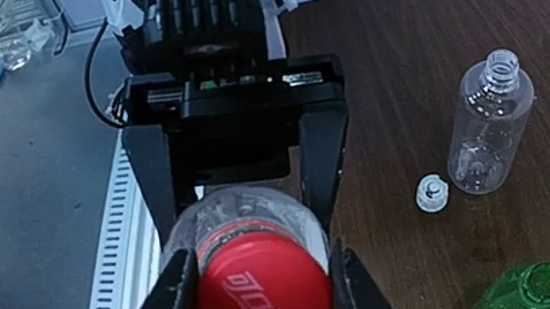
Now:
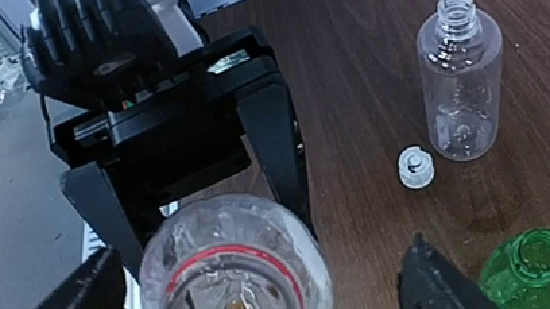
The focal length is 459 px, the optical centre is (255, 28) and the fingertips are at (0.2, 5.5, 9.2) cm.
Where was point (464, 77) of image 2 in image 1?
[494, 124]
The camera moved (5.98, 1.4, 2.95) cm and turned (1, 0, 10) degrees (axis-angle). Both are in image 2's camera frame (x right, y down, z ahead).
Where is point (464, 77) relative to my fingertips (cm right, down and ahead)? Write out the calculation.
In image 1: (494, 124)
Lens distortion: too large to triangulate
Estimated depth ≈ 31.2 cm
Right of the camera ≈ 15.3 cm
Down from the camera ≈ 3.6 cm
Offset = (right, down, depth) - fingertips = (15.3, 3.6, 31.2) - (0.2, 5.5, 9.2) = (15.1, -1.9, 22.0) cm
Between the fingers? no
